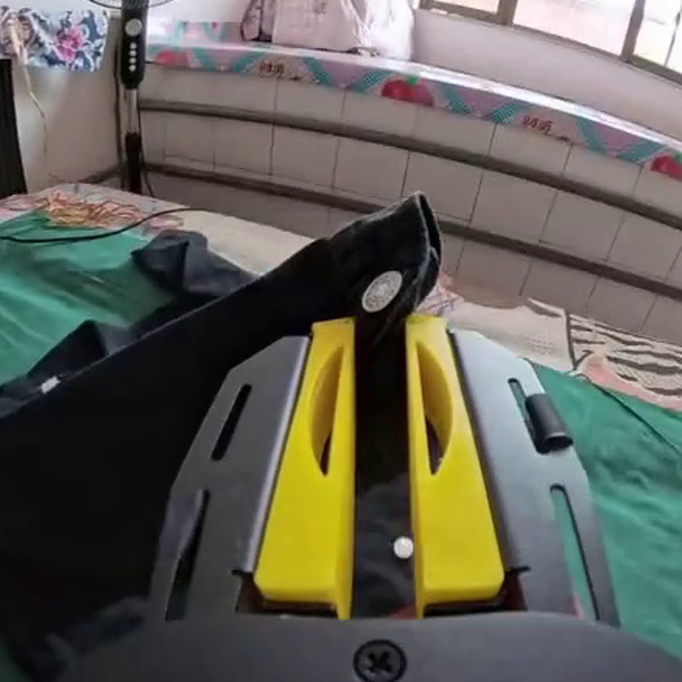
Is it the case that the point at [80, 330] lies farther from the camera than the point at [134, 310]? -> no
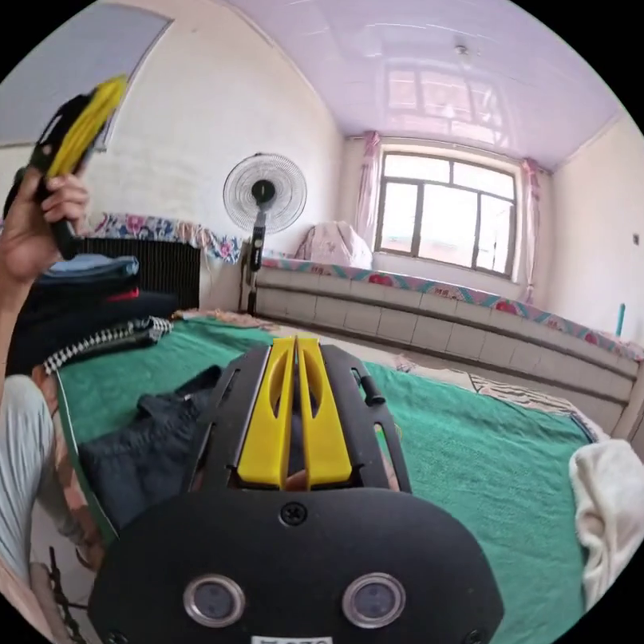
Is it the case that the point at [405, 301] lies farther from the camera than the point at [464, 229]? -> no
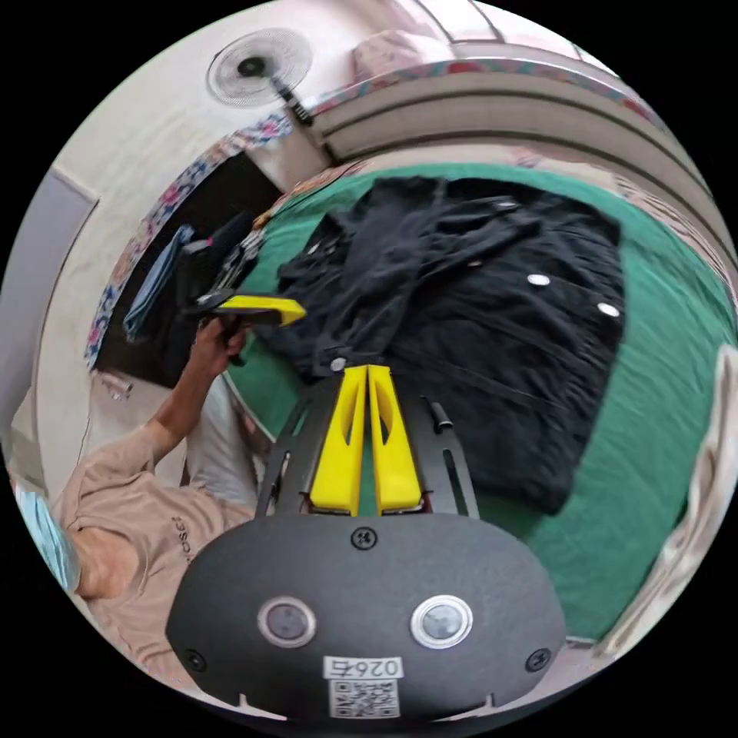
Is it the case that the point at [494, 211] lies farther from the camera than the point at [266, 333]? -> no
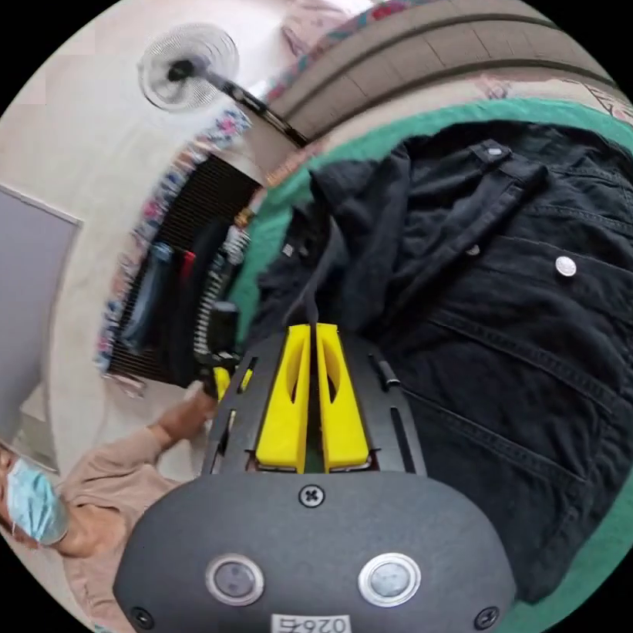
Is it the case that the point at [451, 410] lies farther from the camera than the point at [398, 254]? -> no
